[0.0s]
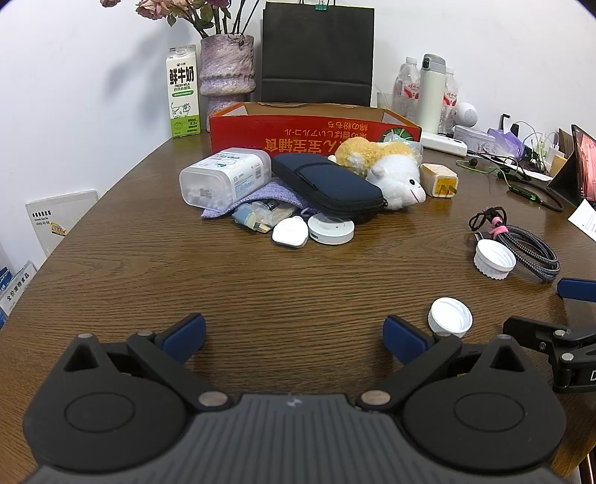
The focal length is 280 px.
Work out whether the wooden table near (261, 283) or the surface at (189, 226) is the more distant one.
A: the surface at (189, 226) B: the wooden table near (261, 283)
A: the surface at (189, 226)

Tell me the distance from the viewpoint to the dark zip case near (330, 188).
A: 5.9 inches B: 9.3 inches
B: 9.3 inches

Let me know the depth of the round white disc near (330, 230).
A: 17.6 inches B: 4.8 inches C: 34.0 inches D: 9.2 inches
D: 9.2 inches

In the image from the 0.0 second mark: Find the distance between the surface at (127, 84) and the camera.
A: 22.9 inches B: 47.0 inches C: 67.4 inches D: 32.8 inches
A: 22.9 inches

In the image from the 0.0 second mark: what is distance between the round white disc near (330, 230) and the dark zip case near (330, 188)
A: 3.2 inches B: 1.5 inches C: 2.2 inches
B: 1.5 inches

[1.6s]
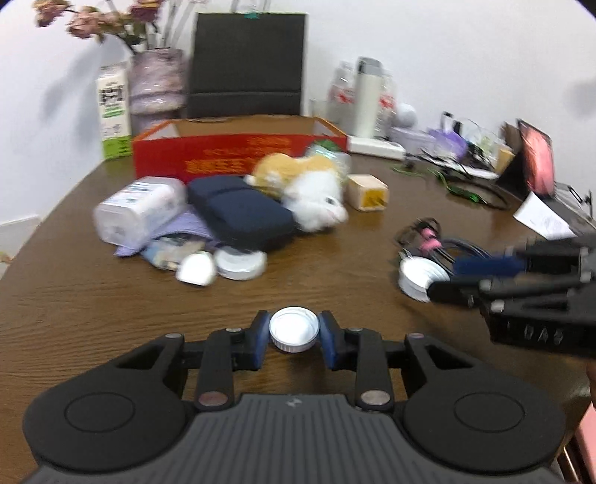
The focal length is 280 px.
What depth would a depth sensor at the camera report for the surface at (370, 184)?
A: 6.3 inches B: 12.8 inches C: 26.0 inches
B: 12.8 inches

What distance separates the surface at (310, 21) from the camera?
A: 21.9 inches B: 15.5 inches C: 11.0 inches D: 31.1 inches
A: 21.9 inches

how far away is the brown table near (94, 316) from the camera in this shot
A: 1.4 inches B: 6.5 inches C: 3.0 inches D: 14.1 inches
B: 6.5 inches

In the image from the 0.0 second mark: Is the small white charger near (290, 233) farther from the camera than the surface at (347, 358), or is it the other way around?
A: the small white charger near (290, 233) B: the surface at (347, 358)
A: the small white charger near (290, 233)

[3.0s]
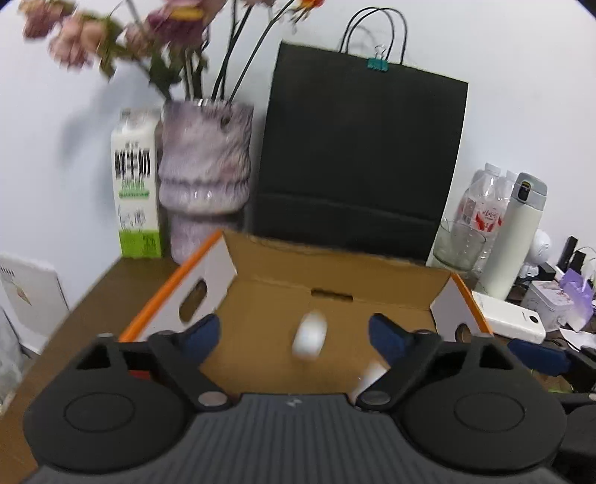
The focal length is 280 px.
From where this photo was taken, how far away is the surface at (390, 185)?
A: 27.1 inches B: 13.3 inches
B: 13.3 inches

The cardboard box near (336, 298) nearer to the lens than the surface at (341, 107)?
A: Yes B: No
B: No

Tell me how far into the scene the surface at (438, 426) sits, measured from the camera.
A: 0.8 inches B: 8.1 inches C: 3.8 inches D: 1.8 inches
D: 1.8 inches

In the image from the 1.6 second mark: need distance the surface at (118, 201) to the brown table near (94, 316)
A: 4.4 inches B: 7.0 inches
A: 4.4 inches

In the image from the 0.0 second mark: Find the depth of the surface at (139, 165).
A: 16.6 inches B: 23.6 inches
A: 16.6 inches

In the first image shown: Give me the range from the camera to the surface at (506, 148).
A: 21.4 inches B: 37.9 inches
A: 21.4 inches

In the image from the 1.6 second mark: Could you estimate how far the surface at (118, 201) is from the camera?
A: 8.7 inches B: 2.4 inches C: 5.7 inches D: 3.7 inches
A: 8.7 inches

